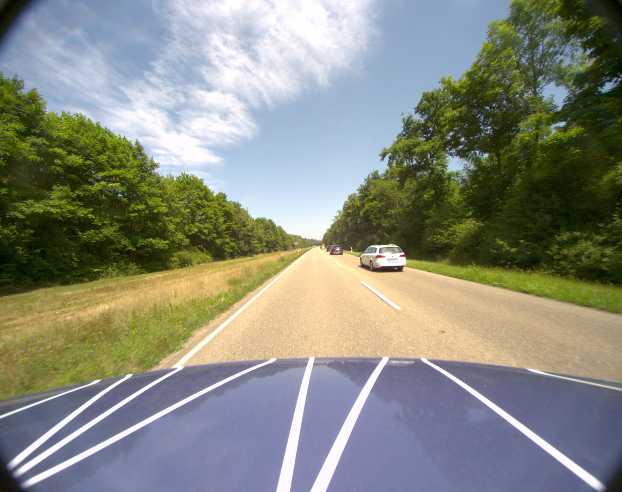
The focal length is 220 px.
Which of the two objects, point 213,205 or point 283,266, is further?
point 213,205

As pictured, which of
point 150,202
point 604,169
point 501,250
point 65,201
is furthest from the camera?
point 150,202

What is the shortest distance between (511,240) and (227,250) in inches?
1595

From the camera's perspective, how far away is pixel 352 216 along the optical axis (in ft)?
181

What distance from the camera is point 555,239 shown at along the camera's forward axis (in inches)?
356

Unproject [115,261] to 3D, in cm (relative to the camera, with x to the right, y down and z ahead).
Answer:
(-1788, 122, 1980)

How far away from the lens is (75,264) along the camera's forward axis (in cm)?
1521

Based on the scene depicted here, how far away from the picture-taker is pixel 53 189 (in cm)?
1445

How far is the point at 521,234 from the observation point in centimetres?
1082

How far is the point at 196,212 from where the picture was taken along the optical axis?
112ft

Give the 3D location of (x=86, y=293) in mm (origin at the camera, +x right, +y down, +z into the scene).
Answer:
(-11188, 2226, 10808)

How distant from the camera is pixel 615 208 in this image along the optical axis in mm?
8104

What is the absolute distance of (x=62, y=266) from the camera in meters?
14.6

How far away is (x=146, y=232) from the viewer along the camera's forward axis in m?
23.9

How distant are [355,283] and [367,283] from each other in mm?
580

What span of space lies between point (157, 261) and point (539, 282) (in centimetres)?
2864

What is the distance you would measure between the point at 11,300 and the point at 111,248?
8.70m

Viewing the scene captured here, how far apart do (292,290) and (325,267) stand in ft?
25.6

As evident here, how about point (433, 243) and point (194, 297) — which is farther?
point (433, 243)

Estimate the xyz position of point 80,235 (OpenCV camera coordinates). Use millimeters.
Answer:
(-17298, -992, 16322)

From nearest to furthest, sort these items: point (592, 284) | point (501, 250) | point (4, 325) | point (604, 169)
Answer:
1. point (4, 325)
2. point (592, 284)
3. point (604, 169)
4. point (501, 250)

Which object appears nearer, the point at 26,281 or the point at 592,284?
the point at 592,284

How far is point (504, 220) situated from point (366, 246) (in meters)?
29.6
